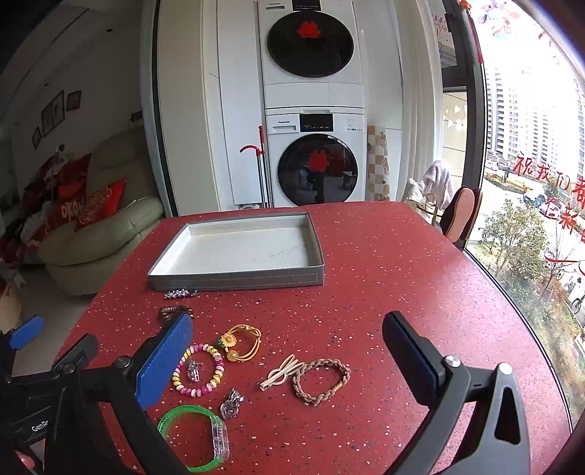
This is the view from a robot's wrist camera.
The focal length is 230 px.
1. The point at [282, 373] from the empty grey tray at [238, 281], distance (mm)?
158
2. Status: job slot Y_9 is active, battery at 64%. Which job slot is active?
Job slot Y_9
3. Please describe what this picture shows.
A robot's grippers reach over a red table holding bracelets, hair ties and an empty tray, with stacked laundry machines, a sofa and a large window in the background.
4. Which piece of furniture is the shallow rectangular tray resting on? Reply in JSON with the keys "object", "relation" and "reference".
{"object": "tray", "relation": "on", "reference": "red table"}
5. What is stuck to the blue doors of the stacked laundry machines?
The machine doors are dark rather than blue, and they have red decorations on them.
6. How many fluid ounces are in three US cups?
Three US cups hold 24 US fluid ounces.
